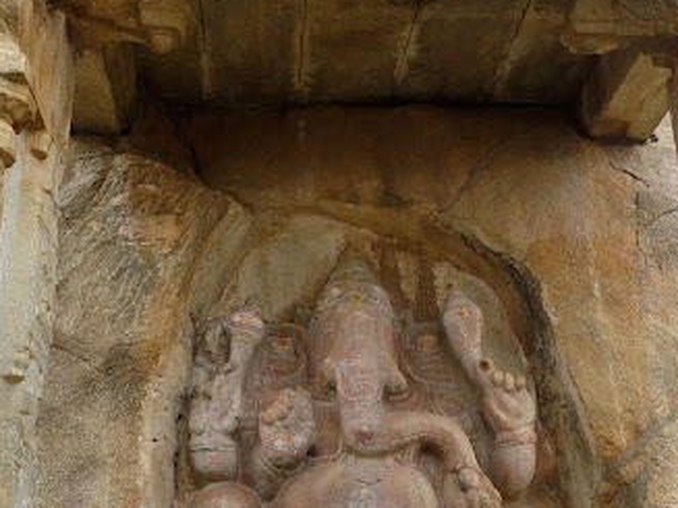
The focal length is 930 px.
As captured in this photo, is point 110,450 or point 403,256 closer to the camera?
point 110,450

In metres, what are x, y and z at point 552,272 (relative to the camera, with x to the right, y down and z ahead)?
(1.19, 0.10, 5.13)

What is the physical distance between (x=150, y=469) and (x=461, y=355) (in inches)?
70.0

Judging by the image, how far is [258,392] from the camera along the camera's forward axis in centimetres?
515

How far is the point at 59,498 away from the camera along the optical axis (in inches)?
175

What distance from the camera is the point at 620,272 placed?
514 centimetres

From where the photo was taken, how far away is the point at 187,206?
511cm

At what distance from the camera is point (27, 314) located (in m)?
3.67

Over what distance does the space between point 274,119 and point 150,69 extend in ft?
2.62

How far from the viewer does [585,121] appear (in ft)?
17.7

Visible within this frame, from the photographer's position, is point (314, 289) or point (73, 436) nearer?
point (73, 436)

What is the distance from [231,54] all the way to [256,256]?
3.87 ft

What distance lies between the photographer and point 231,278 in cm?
550

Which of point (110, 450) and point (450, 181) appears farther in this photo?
point (450, 181)

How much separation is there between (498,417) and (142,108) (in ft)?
8.82

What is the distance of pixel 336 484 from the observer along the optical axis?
4.63 metres

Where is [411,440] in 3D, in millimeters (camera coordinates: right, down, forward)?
(378, 969, 4784)

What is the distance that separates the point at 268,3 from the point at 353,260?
5.09 ft

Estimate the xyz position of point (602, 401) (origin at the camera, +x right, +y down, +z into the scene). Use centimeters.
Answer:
(138, 77, 482)

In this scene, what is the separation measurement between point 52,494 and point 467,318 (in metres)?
2.36

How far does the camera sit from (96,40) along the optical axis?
14.5 ft
